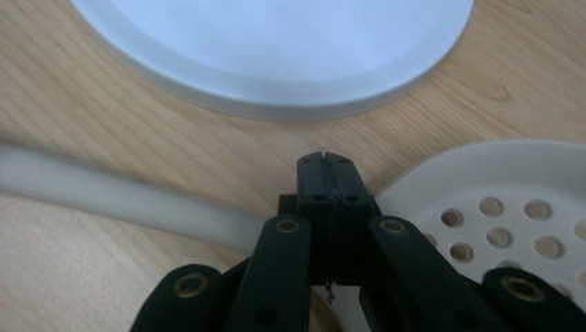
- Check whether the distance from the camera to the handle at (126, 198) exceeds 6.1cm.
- yep
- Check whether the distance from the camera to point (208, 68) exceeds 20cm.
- nope
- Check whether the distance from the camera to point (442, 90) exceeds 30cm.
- nope
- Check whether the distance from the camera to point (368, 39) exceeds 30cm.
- nope
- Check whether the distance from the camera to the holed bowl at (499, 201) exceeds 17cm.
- nope
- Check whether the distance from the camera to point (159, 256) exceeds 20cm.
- nope
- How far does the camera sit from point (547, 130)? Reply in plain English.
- Depth: 14.7cm.
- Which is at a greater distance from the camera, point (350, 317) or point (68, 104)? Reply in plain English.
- Point (68, 104) sits farther back.
